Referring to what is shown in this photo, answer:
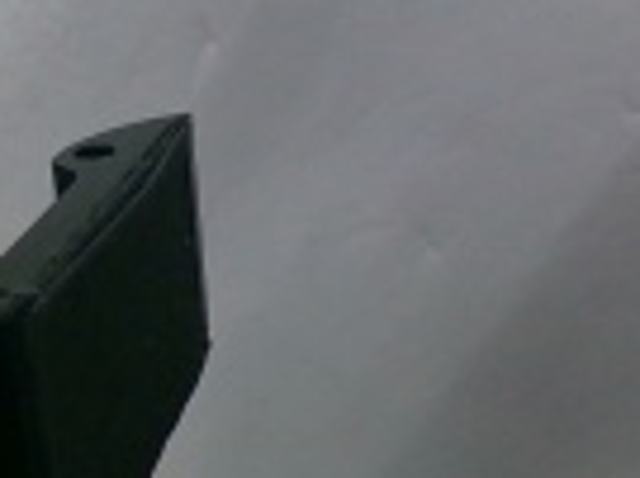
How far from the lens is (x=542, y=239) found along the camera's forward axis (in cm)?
15.5

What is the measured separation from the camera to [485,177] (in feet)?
0.51

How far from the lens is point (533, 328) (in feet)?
0.52

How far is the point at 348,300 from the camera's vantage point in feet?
0.54

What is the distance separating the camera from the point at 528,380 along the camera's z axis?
0.533 ft

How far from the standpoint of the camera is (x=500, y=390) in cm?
16.4

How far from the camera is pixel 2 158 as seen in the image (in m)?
0.17

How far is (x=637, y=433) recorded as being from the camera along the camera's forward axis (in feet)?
0.53

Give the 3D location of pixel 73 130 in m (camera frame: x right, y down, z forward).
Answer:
(-0.039, -0.018, 0.169)

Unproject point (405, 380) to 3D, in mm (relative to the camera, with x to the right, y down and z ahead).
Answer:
(14, 22, 167)

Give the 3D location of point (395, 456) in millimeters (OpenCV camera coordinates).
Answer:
(13, 35, 171)

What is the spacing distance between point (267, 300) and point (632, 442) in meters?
0.06

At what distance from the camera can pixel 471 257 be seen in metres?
0.16
